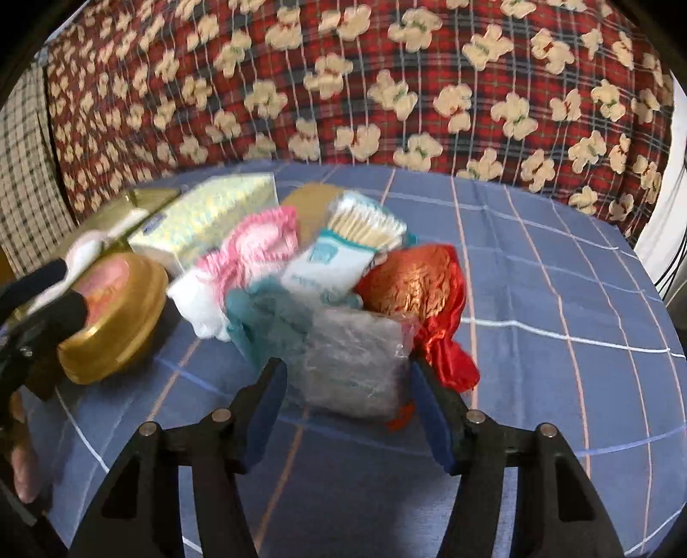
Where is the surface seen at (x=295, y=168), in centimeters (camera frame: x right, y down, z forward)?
(-8.3, -20.6, 38.5)

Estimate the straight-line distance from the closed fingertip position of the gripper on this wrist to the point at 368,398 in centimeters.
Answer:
2.1

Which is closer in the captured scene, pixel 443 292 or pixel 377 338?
pixel 377 338

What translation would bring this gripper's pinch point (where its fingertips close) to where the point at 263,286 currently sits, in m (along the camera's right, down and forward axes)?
(-0.045, -0.041, 0.006)

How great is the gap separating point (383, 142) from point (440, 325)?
34.6 cm

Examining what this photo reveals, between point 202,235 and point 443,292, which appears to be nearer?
point 443,292

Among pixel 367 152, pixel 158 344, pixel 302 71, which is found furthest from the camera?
pixel 367 152

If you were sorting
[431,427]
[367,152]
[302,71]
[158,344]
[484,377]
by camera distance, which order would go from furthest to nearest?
[367,152]
[302,71]
[158,344]
[484,377]
[431,427]

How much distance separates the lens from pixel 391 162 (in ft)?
1.26

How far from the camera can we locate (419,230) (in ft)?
0.81

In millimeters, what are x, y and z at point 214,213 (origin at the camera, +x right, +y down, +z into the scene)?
(-103, -64, 180)

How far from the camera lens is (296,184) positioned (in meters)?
0.34

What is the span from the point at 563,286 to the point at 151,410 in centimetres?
34.3

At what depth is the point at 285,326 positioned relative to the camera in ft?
0.42

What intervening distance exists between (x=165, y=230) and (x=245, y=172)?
27.2 cm

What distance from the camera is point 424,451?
11.1 centimetres

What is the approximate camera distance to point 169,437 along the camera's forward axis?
0.201ft

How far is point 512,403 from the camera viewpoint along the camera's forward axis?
0.12m

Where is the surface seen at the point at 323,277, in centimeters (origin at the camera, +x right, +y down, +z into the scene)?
(-1.2, -1.0, 14.0)

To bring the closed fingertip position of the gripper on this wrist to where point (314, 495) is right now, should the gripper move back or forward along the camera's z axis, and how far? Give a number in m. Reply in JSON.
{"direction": "back", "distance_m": 0.032}

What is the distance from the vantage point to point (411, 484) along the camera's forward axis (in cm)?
9.9

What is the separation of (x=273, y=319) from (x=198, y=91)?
1.547 ft

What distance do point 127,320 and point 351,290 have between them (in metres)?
0.14

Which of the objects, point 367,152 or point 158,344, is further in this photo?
point 367,152

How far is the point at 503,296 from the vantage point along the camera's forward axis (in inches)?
7.14

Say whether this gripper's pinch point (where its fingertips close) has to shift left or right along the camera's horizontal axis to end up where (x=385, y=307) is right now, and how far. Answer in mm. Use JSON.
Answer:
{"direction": "right", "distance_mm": 19}

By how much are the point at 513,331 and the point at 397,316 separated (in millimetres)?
99
